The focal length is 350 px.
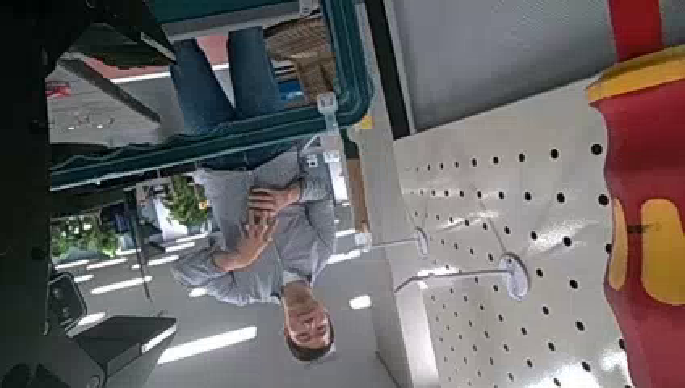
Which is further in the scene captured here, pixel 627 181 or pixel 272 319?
pixel 272 319

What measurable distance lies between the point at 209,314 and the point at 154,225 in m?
1.371

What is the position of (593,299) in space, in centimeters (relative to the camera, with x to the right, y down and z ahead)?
(15.4, 6.3, 21.5)

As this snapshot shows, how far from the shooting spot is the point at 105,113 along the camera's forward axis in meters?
0.950

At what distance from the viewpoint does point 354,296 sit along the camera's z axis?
3502mm

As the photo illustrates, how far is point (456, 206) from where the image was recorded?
350 millimetres

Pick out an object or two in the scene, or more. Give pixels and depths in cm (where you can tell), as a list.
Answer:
- person [267,219]
- red-yellow screwdriver [643,210]: 9.0 cm

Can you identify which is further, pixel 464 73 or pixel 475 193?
pixel 464 73

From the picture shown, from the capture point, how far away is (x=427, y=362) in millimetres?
2288

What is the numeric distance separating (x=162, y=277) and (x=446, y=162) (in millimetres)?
4773

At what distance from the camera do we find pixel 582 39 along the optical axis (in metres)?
0.217

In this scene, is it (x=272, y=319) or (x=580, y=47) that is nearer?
(x=580, y=47)

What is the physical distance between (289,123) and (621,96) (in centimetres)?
11.0

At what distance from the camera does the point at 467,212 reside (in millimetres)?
333

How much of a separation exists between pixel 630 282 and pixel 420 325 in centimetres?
234.9

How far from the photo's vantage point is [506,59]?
28.3 cm

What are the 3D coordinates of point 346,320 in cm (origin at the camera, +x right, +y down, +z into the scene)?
(1.8, 121.6, 346.4)

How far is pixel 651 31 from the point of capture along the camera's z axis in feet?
0.316
